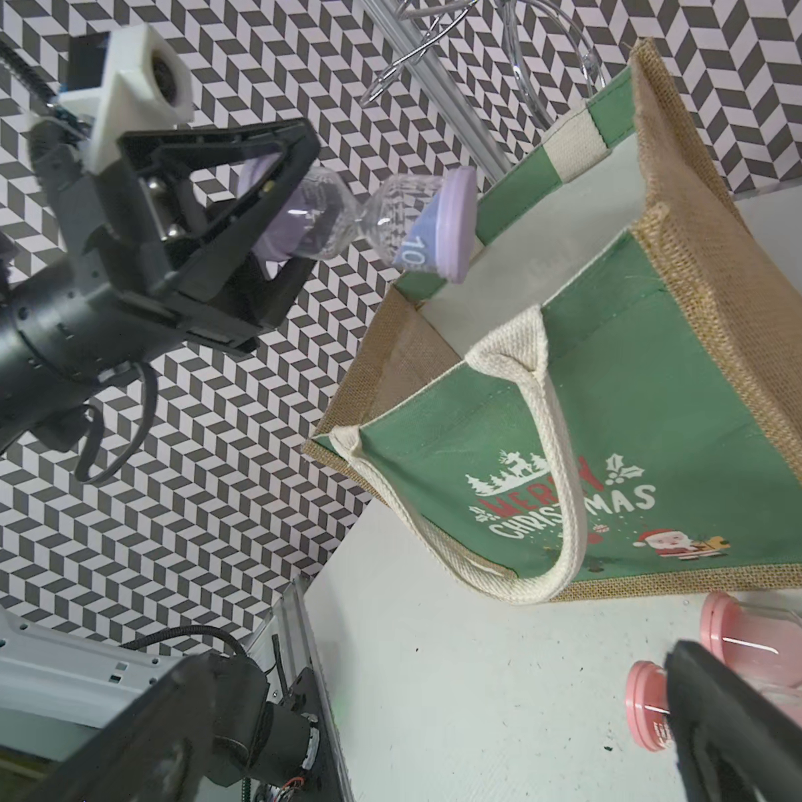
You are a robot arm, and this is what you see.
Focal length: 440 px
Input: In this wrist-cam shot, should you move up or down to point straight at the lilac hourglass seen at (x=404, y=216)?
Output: up
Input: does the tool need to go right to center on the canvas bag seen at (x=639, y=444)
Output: yes
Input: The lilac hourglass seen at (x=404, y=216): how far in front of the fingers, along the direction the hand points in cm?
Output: approx. 17.8 cm
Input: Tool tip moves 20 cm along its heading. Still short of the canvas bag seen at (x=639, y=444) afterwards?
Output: no
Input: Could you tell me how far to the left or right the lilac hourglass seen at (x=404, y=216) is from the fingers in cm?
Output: 0.5 cm to the left
